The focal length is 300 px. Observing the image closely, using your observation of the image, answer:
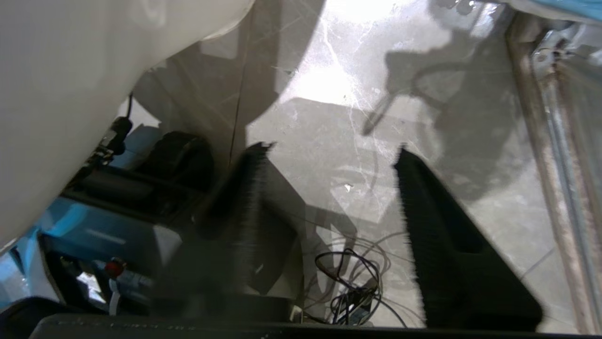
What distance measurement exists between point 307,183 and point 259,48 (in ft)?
0.806

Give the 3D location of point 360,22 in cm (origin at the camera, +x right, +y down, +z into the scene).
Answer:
(8.1, -20.3, 41.7)

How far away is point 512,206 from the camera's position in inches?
18.41

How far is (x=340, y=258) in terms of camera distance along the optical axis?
62.6cm

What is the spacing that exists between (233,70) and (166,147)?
0.161 metres

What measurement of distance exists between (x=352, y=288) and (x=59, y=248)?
529mm

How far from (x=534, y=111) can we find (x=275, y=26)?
36.9cm

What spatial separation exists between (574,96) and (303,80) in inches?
13.24

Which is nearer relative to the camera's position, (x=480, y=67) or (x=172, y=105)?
(x=480, y=67)

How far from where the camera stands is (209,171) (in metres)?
0.555

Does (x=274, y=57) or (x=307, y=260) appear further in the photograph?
(x=307, y=260)

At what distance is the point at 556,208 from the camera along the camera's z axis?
0.426 metres

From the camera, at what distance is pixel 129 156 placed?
1.486 feet

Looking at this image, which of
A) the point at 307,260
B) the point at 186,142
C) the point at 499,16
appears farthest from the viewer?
the point at 307,260

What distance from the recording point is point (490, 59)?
39.6cm

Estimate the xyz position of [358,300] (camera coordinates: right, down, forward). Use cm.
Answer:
(12.3, 28.4, 66.1)

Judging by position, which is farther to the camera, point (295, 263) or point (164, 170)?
point (295, 263)

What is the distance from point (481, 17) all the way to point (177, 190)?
466 millimetres

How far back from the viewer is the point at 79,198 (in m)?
0.378

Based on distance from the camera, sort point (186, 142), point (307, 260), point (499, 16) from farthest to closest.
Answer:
point (307, 260), point (186, 142), point (499, 16)

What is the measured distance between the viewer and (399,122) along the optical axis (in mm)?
467

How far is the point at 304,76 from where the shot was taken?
468 mm

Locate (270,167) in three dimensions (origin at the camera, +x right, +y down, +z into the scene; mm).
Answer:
(-58, -5, 565)
